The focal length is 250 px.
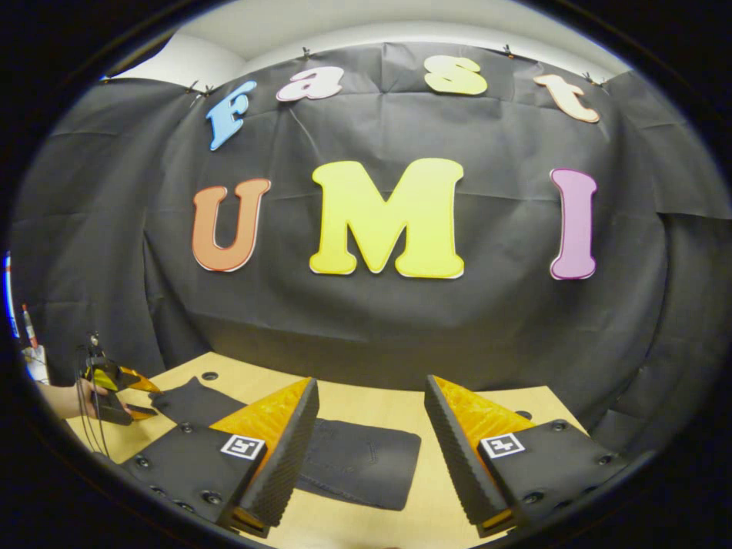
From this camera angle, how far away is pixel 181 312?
2.403 ft

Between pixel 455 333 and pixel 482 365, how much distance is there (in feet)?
0.474

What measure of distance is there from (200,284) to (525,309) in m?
0.941

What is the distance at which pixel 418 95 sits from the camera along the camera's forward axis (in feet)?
1.773

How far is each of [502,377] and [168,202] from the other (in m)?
1.281

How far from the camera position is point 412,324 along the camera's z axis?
547 millimetres

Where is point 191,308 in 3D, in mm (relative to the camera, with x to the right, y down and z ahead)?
(-607, 128, 691)

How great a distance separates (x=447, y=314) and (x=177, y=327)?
943mm

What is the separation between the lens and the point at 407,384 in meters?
0.608

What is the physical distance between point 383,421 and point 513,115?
39.39 inches

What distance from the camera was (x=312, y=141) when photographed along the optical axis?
0.590 metres

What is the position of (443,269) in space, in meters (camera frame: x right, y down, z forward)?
(0.171, -0.012, 0.524)

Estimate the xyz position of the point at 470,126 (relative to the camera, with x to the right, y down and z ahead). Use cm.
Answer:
(27.8, -45.6, 50.9)

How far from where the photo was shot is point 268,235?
2.030 feet

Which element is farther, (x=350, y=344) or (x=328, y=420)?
(x=350, y=344)

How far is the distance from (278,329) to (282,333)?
0.018 m

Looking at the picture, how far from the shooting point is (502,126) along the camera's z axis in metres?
0.488

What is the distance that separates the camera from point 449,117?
1.713 feet

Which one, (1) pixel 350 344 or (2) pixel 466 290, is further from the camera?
(1) pixel 350 344

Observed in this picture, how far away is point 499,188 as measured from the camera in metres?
0.488

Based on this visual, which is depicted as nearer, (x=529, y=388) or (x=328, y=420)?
(x=328, y=420)
